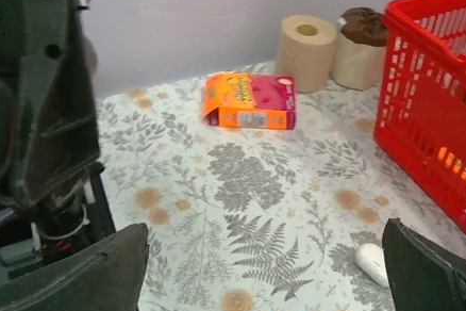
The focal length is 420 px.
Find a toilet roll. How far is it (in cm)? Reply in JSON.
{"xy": [308, 37], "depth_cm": 75.3}
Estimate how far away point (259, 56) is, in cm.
92.9
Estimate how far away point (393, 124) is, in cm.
66.6
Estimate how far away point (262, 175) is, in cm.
67.1
